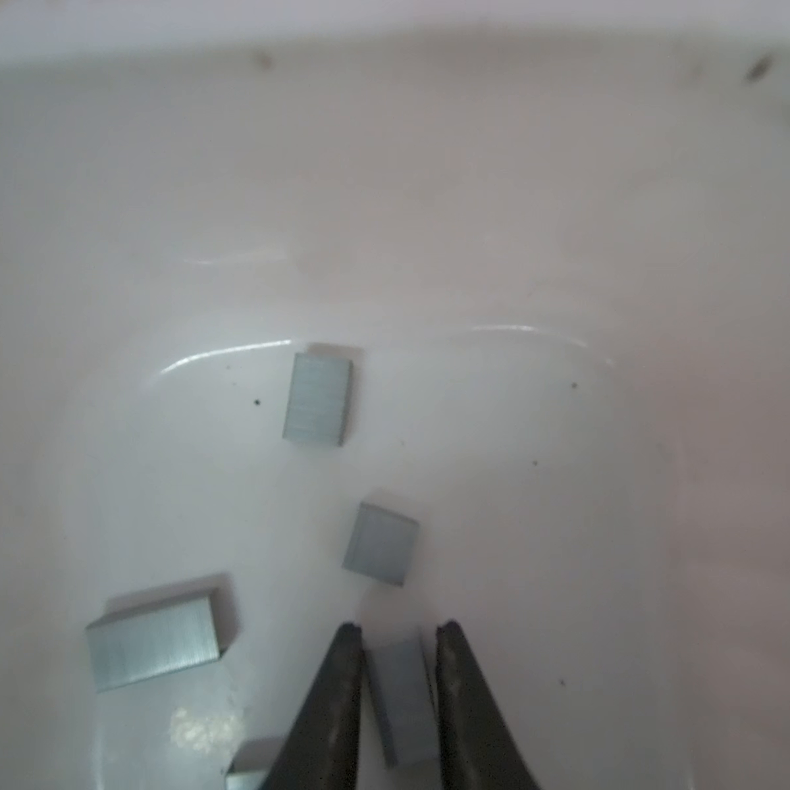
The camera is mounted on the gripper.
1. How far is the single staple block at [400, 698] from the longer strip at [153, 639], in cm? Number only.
5.3
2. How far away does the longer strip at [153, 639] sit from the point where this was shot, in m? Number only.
0.092
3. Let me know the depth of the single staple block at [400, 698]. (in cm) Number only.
9.4
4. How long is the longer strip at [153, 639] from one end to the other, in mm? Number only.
26
